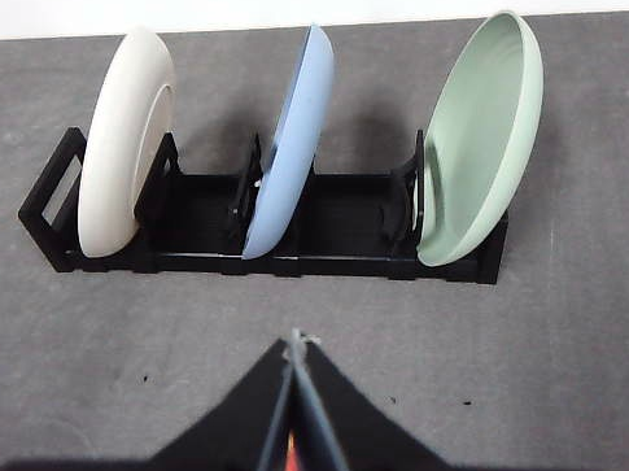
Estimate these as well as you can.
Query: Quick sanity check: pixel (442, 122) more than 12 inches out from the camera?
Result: yes
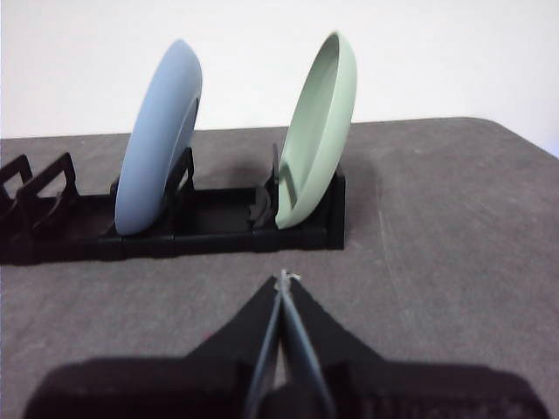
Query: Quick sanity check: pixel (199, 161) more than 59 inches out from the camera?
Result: no
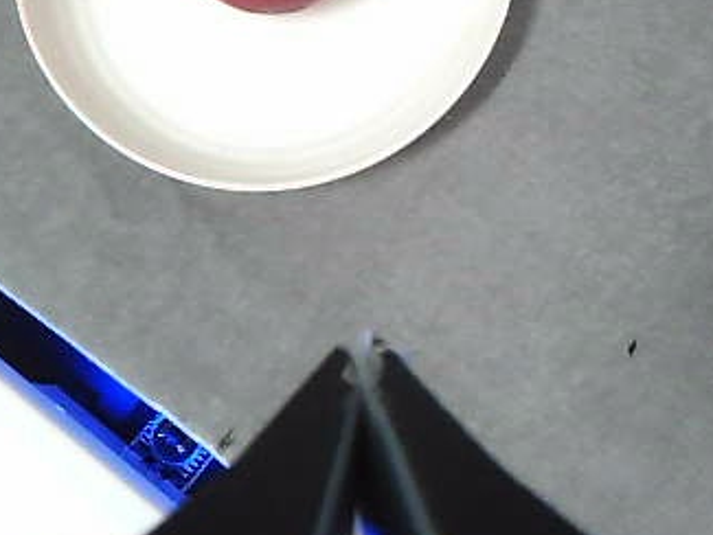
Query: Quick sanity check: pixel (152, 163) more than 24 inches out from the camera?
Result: no
